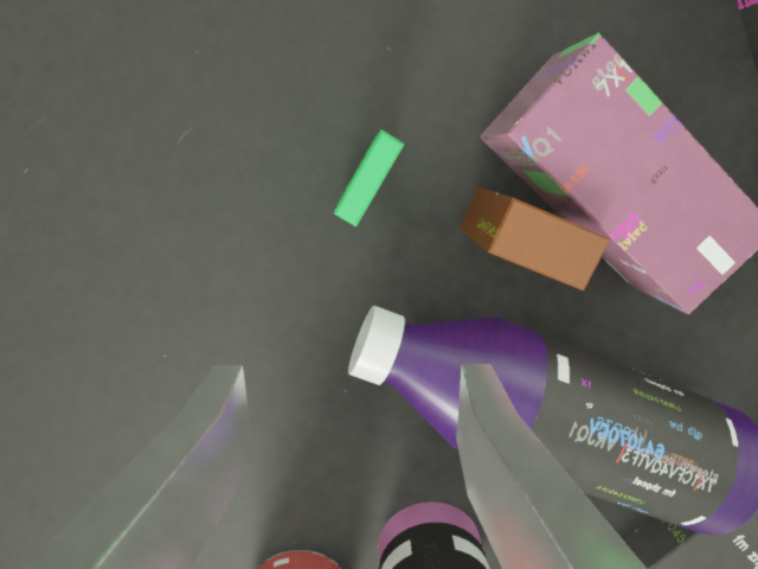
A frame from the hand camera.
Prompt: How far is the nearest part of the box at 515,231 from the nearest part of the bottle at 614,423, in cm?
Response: 2.6

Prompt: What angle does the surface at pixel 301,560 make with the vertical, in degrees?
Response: 0

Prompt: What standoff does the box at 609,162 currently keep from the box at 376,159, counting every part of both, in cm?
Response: 3.7

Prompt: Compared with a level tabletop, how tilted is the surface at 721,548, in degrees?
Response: 0

